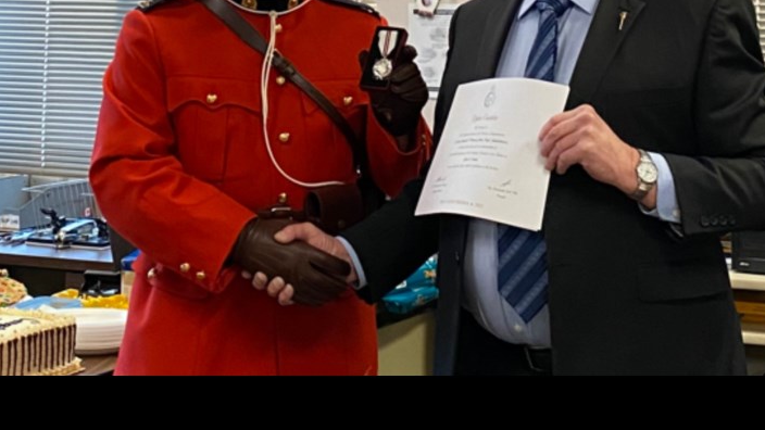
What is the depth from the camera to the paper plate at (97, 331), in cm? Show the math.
Edge pixels: (58, 312), (127, 313)
Physical span parallel to the image plane ≈ 13.7 cm
Apparent span = √((127 - 58)² + (313 - 312)²) = 69 px
Focal length ≈ 1020 px
Depth = focal length × physical span / apparent span = 1020 × 13.7 / 69 = 202.5 cm
